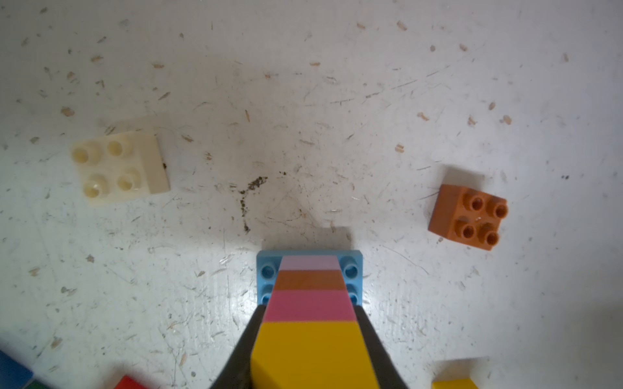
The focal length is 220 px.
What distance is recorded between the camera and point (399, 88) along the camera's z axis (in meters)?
0.136

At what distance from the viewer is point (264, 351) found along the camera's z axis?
6.2cm

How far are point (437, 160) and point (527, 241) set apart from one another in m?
0.090

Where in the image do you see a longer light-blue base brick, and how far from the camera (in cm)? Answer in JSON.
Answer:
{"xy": [351, 269], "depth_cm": 13.3}

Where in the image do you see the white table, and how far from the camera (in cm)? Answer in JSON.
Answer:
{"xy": [303, 84], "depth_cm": 13.1}

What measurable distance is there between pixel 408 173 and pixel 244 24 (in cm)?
13.1

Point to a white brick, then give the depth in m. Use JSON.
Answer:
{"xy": [117, 167], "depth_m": 0.108}

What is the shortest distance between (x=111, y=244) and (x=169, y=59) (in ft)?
0.355

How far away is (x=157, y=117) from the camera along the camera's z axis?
0.125 m

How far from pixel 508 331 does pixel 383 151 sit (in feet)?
0.526

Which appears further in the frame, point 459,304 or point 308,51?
point 459,304

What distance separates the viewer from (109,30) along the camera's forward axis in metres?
0.119

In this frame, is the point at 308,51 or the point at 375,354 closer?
the point at 375,354

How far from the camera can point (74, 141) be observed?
0.123 m

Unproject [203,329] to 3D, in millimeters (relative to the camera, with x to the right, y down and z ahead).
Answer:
(-69, 82, 141)

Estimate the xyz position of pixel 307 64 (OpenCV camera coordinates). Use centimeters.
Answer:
(-0.1, -7.3, 13.0)

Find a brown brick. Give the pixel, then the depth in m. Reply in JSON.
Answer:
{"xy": [468, 216], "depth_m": 0.129}

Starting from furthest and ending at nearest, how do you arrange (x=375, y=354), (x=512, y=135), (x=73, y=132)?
(x=512, y=135) > (x=73, y=132) > (x=375, y=354)

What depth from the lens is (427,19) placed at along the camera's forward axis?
13.4cm

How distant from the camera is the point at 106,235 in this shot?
0.129 metres

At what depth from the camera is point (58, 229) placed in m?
0.127
